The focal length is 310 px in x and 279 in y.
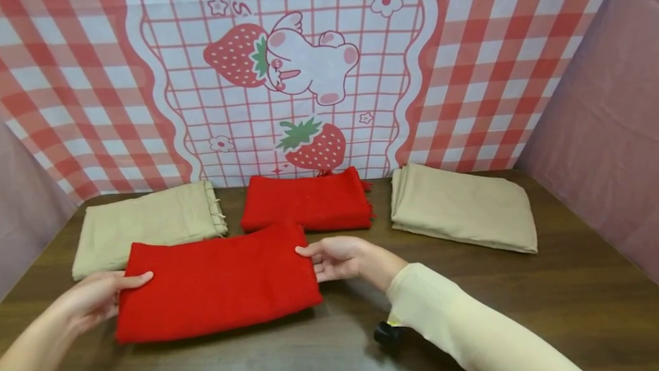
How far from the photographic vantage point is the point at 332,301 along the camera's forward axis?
1.561 ft

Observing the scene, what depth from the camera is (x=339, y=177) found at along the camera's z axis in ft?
2.109

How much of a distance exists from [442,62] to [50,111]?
0.694 m

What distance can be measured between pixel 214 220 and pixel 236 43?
341 mm

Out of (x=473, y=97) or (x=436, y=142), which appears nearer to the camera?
(x=473, y=97)

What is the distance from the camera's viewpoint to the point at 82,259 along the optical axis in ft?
1.542

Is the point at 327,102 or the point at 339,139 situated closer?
the point at 327,102

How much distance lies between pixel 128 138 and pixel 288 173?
0.325m

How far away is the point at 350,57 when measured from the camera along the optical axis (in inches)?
20.34

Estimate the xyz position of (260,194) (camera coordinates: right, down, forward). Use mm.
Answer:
(-142, 21, 618)

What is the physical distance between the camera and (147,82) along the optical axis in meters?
0.468

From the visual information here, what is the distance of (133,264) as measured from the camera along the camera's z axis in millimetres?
416

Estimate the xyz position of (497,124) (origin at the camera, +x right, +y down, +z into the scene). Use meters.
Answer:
(0.342, -0.138, 0.662)

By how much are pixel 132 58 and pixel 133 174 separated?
0.287 m

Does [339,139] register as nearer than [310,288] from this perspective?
No

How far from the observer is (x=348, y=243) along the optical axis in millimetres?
426

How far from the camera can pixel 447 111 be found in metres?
0.615

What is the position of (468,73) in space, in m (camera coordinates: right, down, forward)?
(0.244, -0.219, 0.562)

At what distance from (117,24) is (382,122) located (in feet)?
1.556

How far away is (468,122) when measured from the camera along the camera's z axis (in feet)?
2.106

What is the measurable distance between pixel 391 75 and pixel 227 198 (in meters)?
0.435
